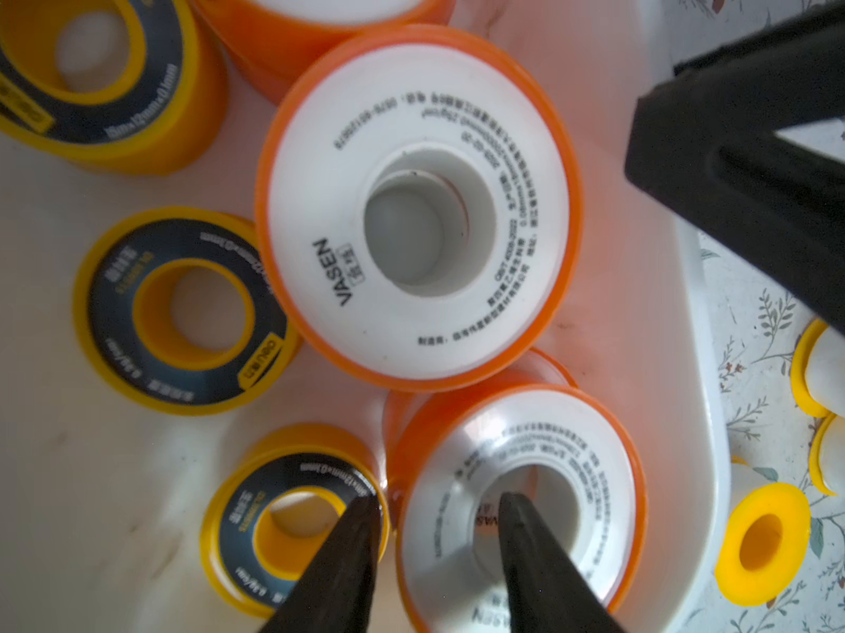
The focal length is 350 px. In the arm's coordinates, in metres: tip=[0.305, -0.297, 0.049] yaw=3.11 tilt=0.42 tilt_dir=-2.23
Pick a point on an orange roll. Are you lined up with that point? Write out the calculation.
Orange roll: pixel (580, 438)
Spot straight below the gripper: (449, 513)
Gap right in the image ≈ 0.032 m
Gap up in the image ≈ 0.021 m
Image right, in the arm's axes = (cos(yaw), sin(yaw)) = (cos(3.11), sin(3.11)) = (-1.000, 0.032)
Image up, in the arm's axes = (-sin(yaw), cos(yaw)) = (-0.032, -1.000)
Move = gap right × image right + gap up × image up = 0.032 × (-1.000, 0.032) + 0.021 × (-0.032, -1.000) = (-0.033, -0.020) m
Target = tip + move = (0.305, -0.297) + (-0.033, -0.020) = (0.272, -0.317) m
Length of the move = √((-0.033)² + (-0.020)²) = 0.039 m
Lined up (within 0.02 m)? 0.039 ≥ 0.02, so no
